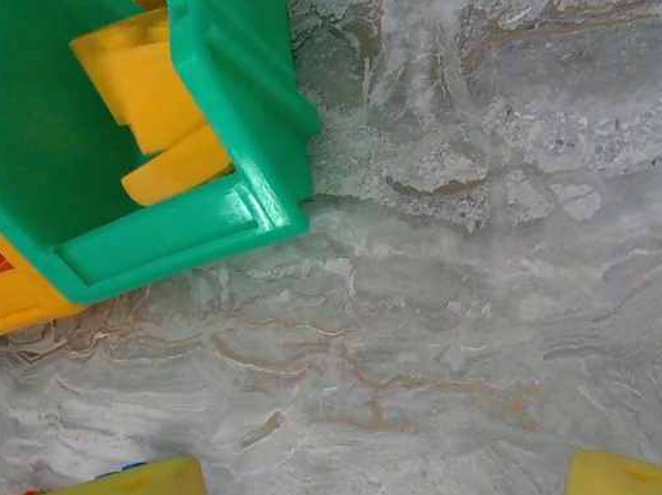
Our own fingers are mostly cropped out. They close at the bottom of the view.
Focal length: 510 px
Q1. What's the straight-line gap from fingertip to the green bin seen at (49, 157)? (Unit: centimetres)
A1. I estimate 20.9 cm.

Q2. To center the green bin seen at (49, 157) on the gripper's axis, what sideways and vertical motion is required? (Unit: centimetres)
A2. It's 14.3 cm left and 3.1 cm up in the gripper's frame.

